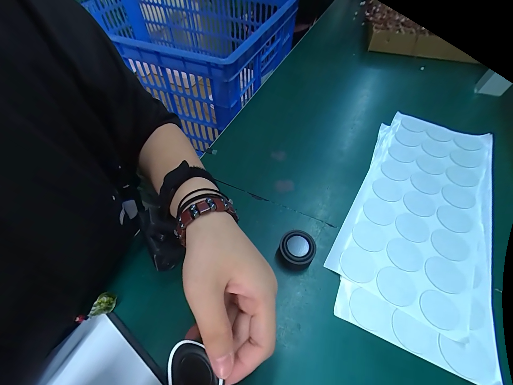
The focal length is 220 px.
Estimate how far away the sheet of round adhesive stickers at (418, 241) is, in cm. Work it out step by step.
Edge pixels: (487, 134), (412, 319)
Physical span ~ 26.2 cm
Span in the image = sqrt((487 - 412)**2 + (319 - 134)**2) = 200 px
Depth = focal length * physical span / span in the image = 220 * 26.2 / 200 = 28.8 cm
